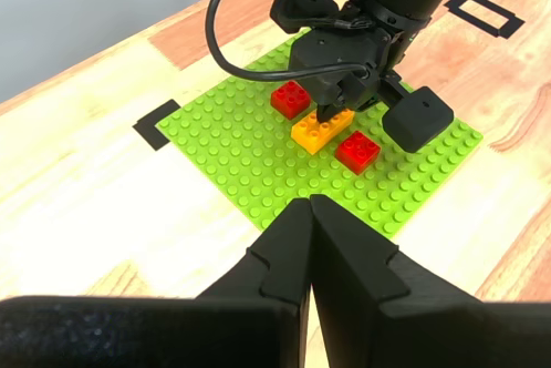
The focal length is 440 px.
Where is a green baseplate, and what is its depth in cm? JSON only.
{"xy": [230, 132], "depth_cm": 46.7}
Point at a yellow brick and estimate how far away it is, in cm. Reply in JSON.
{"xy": [311, 134], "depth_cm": 43.9}
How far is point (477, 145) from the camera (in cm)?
46.6
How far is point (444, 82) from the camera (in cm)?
52.5
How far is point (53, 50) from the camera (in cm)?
108.5
